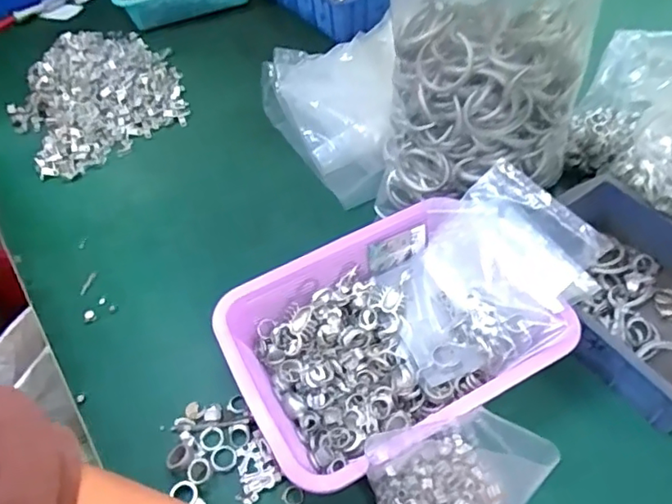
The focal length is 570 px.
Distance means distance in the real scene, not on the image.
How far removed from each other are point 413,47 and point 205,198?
1.054 ft

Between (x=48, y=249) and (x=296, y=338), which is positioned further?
(x=48, y=249)

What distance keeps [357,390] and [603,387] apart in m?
0.24

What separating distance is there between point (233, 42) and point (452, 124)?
58.1 cm

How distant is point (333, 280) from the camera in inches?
24.05

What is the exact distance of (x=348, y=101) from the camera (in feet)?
2.58

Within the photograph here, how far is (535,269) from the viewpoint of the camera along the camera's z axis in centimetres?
56.1

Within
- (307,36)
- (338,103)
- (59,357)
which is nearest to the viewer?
(59,357)

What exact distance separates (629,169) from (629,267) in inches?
4.47

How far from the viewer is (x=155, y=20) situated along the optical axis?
3.302ft

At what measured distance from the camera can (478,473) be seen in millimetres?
454

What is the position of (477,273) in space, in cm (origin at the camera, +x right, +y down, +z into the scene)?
(14.8, 2.3, 59.8)

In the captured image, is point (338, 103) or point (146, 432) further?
point (338, 103)

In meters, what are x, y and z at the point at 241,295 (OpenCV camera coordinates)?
(-0.094, 0.044, 0.572)

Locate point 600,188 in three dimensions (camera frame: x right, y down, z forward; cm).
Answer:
(30.3, -7.3, 65.5)

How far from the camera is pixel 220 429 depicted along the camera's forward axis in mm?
562

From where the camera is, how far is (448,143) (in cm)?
62.8

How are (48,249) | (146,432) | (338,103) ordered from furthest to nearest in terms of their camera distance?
(338,103) → (48,249) → (146,432)

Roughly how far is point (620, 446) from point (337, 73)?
55.5 centimetres

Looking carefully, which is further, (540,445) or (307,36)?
(307,36)

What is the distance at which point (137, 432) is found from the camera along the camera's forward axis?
56.7 centimetres

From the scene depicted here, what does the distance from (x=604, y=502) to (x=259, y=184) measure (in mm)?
521

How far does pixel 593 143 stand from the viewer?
28.22 inches
